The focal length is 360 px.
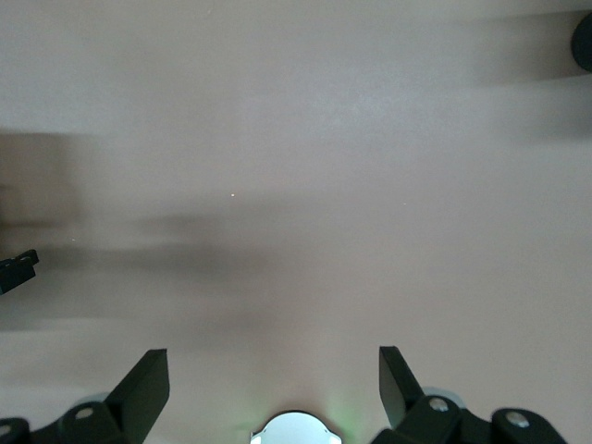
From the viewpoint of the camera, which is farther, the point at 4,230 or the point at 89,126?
the point at 4,230

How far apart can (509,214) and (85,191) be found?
76.2 cm

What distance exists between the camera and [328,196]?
25.01 inches

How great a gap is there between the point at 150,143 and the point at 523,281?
72.1 centimetres

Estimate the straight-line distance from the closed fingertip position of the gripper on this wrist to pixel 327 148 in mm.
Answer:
494

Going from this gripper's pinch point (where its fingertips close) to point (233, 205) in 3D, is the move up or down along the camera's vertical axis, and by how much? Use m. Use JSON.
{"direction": "up", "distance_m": 0.091}

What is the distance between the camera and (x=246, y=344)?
0.706m

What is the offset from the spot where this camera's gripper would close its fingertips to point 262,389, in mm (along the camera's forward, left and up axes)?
(565, 63, -281)

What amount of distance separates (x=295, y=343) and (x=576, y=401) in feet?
1.895

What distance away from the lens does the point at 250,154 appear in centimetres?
62.3

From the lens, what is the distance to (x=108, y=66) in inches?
23.40

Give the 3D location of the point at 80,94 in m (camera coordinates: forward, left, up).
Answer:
(0.606, 0.373, 0.220)

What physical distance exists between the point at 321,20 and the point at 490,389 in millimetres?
761

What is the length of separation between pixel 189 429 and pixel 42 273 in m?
0.438

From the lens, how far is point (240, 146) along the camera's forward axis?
2.034 feet

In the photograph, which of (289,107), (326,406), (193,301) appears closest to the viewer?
(289,107)

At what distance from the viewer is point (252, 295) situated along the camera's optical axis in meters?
0.682

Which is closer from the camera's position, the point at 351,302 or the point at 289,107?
the point at 289,107

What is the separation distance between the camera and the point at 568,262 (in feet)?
2.127

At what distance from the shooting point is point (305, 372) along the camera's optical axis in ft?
2.353

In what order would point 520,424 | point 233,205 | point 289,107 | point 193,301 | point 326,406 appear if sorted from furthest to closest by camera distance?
point 326,406, point 193,301, point 233,205, point 289,107, point 520,424

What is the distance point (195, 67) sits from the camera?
0.592 metres

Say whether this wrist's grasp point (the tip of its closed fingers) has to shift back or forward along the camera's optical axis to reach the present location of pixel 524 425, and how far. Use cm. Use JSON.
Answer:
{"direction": "back", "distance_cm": 7.1}

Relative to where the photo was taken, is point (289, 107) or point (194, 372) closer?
point (289, 107)

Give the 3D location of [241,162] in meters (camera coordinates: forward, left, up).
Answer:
(0.626, 0.099, 0.107)

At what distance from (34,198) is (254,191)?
0.407 metres

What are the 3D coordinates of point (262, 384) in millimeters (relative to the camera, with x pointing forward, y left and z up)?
(726, 74, -328)
